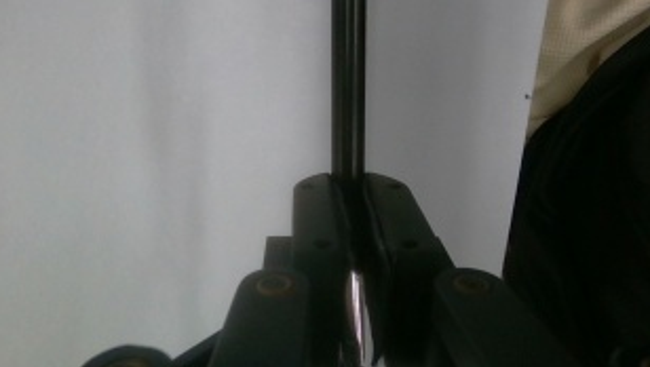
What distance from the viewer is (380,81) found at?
0.599 feet

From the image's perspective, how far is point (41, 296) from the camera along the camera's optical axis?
0.547ft

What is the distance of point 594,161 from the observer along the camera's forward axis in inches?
9.78

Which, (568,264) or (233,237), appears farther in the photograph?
(568,264)

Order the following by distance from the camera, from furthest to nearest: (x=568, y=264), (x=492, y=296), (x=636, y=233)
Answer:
1. (x=568, y=264)
2. (x=636, y=233)
3. (x=492, y=296)

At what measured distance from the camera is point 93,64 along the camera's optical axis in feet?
0.543

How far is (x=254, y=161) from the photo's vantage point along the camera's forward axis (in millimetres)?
177

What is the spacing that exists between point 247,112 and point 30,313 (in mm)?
112

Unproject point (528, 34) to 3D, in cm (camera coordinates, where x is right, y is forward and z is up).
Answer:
(8.3, 19.1, 6.1)

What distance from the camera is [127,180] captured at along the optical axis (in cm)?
17.0

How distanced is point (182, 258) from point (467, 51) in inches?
5.51

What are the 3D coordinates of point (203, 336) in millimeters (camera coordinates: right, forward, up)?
(-48, 177, -60)

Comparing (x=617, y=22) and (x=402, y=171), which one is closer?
(x=402, y=171)

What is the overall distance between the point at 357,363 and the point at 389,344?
0.011 meters

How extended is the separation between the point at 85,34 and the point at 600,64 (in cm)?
25.2

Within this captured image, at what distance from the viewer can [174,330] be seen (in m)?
0.175

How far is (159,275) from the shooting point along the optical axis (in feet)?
0.569

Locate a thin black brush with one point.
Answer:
[349,55]
